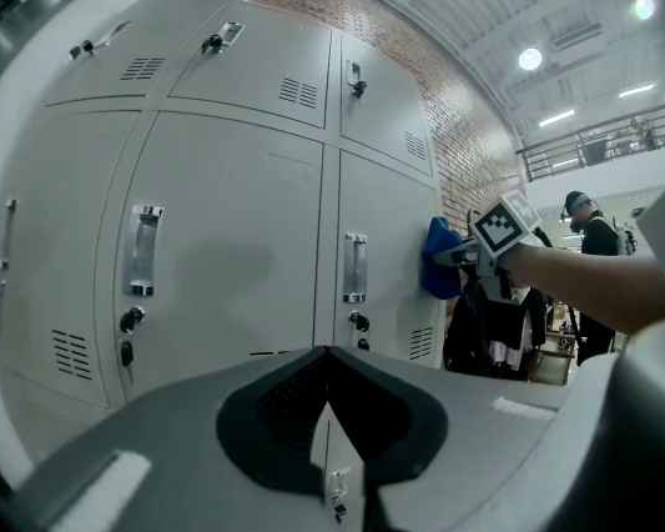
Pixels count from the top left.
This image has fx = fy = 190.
Estimate the camera's range to the spot at pixel (248,160). Round it.
Answer:
0.22 m.
Checking: how far is the spot at pixel (337,161) from my camera right now? Round it.
Answer:
0.29 m.
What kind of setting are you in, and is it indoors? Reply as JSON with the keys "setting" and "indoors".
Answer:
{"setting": "room with lockers and a high ceiling", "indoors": true}
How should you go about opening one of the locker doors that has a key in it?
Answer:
Turn the key, then pull the handle gently.
Less than 0.7 m from the camera: is that where the cloth at (438,277) is? Yes or no?
Answer:
Yes.
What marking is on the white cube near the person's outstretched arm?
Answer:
A black-and-white square marker pattern
